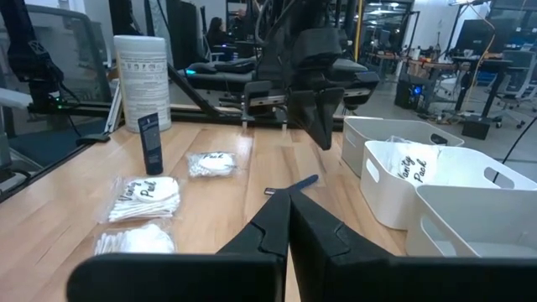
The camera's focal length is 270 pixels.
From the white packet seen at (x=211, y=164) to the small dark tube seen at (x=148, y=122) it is 12.3 centimeters.
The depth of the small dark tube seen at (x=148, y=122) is 43.2 centimeters.
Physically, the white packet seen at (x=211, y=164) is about 8.3 centimeters in length.
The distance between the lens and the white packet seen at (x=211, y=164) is 47.0 centimeters.
